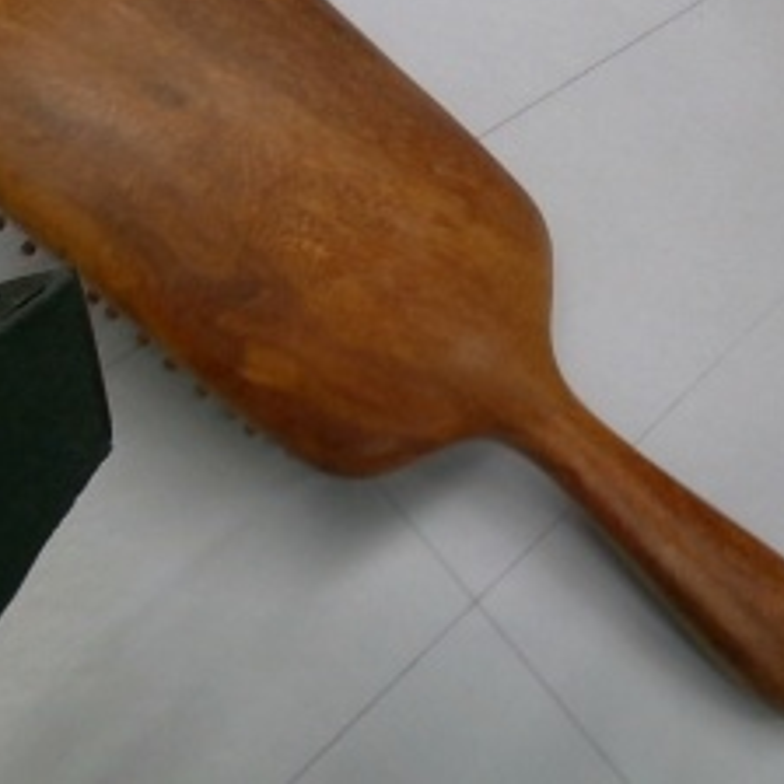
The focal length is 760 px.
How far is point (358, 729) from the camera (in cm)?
15.6
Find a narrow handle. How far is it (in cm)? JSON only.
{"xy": [757, 614], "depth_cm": 16.6}
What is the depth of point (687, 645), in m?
0.179
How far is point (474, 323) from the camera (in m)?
0.153
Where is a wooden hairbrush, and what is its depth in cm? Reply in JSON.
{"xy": [138, 82], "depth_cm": 13.7}
